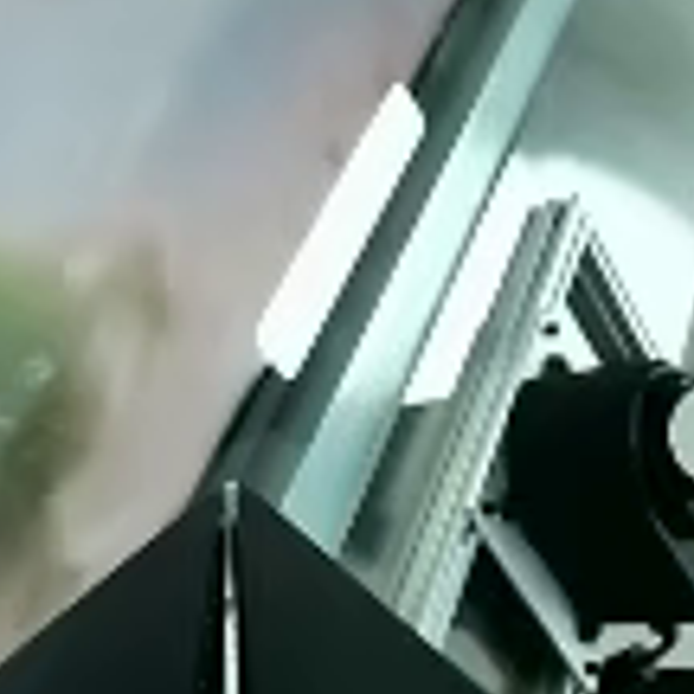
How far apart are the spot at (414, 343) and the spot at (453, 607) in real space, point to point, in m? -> 0.131 metres
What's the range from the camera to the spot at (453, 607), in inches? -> 29.1 inches
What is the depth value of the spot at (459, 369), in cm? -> 81.9 centimetres
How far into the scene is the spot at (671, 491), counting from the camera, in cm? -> 76.0 centimetres
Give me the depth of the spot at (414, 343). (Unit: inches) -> 30.6 inches
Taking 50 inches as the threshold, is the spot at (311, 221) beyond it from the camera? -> no
